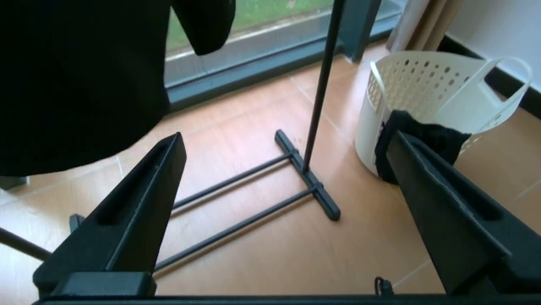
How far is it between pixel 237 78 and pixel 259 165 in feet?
1.412

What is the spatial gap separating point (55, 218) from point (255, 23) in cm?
103.3

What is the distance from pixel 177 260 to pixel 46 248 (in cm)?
41.5

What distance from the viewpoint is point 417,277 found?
31.67 inches

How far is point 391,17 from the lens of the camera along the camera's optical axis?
4.984 feet

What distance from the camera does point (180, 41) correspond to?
1.077 m

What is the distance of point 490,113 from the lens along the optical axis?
2.831 feet

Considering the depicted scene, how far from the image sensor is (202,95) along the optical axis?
1.183 metres

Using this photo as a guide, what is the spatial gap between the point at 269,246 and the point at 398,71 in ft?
2.507

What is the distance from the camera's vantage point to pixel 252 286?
78.6 cm

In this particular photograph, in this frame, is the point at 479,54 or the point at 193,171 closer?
the point at 193,171

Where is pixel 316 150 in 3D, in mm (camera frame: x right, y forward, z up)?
(197, 1084, 9)

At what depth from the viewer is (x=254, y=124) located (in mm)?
1156

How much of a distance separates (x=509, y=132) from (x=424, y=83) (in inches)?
19.55

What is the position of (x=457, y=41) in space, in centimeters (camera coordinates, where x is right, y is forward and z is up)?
(97.1, 138.6, 56.0)

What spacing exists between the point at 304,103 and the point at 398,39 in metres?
0.559

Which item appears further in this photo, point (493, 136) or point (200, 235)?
point (493, 136)

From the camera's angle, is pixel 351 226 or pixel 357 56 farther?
pixel 357 56

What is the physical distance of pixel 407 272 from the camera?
2.667 feet

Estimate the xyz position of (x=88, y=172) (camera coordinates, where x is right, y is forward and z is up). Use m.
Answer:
(-0.652, 1.015, -0.072)

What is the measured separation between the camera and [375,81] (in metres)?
0.795
